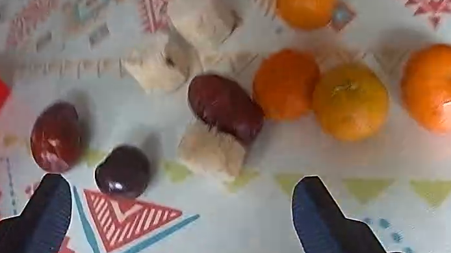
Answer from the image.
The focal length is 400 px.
Does the dark round fruit at pixel (123,170) fall inside the right half of the frame? No
To move the dark round fruit at pixel (123,170) away from the middle of the image, do I slide it right or left? Left
